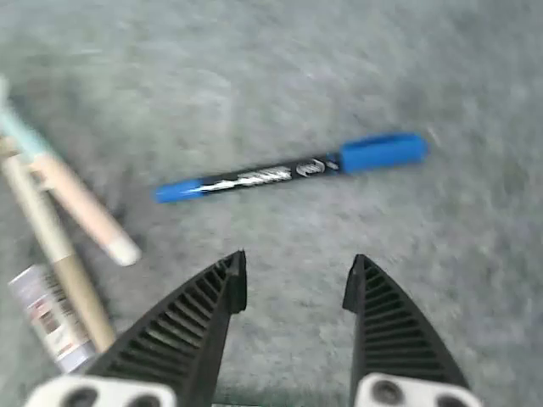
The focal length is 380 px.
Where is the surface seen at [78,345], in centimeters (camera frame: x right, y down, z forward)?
(-10.9, 7.7, 21.0)

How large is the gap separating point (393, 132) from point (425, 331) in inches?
4.91

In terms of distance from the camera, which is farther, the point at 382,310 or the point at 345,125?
the point at 345,125

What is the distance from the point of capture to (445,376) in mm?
80

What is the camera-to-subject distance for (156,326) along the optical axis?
0.095 metres

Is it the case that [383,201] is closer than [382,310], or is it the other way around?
[382,310]

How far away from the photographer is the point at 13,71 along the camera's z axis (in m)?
0.230

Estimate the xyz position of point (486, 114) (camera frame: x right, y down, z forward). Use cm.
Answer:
(10.2, -4.4, 18.9)

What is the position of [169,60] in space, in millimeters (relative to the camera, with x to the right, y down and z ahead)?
(-61, -80, 215)

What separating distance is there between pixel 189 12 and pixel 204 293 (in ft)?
0.556

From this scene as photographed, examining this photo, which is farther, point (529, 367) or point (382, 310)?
point (529, 367)

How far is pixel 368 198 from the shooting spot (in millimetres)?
198

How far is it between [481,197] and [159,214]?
0.169m

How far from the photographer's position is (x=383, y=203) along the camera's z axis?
0.644 ft

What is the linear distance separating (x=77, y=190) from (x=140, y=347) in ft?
0.525

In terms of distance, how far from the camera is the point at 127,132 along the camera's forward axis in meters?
0.218

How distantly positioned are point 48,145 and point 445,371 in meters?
0.235

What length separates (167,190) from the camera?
21.1cm

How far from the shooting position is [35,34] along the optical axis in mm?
228

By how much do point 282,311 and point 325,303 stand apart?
0.024 metres

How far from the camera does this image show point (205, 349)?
9.2cm
